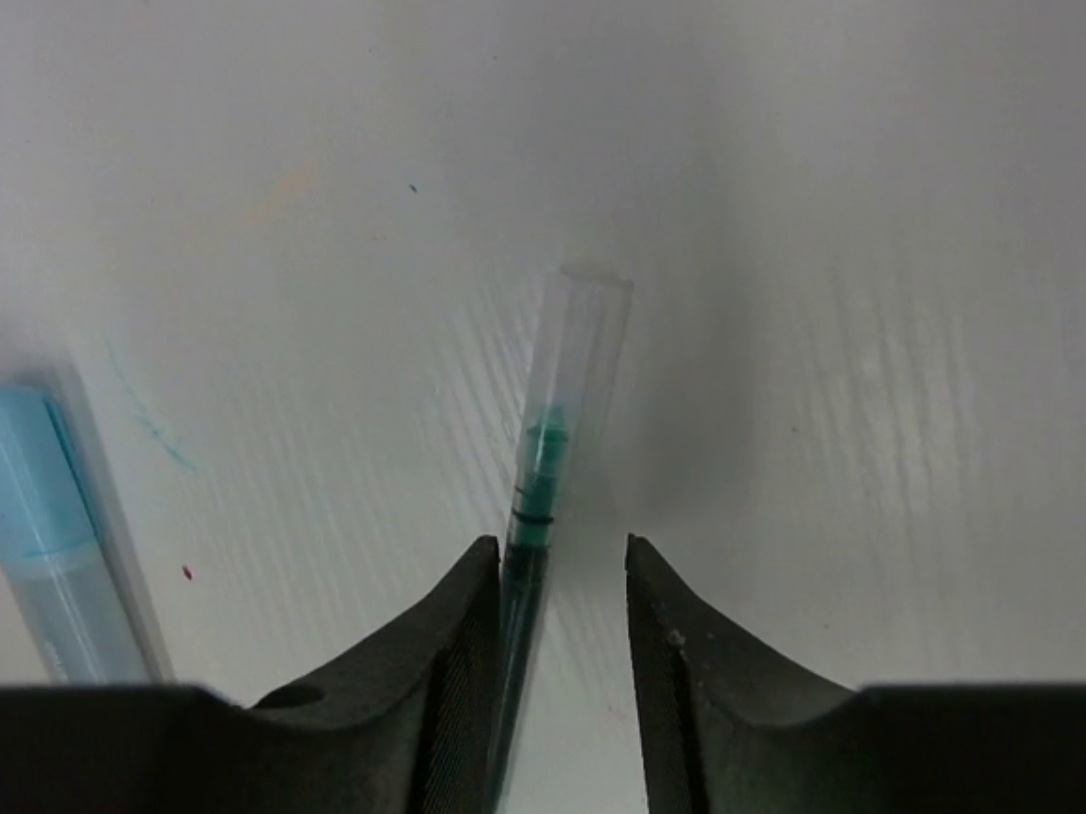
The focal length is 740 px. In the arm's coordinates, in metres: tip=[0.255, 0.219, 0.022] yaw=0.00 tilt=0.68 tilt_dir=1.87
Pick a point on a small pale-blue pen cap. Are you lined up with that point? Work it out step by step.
Small pale-blue pen cap: pixel (30, 501)
Where the gripper would land if it went straight down: (573, 537)
Gap right in the picture ~ -0.126 m
Gap up in the picture ~ 0.005 m
Picture right, in the arm's axes = (cos(yaw), sin(yaw)) = (cos(0.00), sin(0.00)) = (1.000, 0.000)
Picture up, in the arm's axes = (-sin(yaw), cos(yaw)) = (0.000, 1.000)
Move = gap right * picture right + gap up * picture up = -0.126 * (1.000, 0.000) + 0.005 * (0.000, 1.000) = (-0.126, 0.005) m
Goal = tip + move = (0.255, 0.219) + (-0.126, 0.005) = (0.129, 0.224) m
Distance to move = sqrt((-0.126)**2 + 0.005**2) = 0.126 m
Lined up (within 0.02 m)? 0.126 >= 0.02, so no
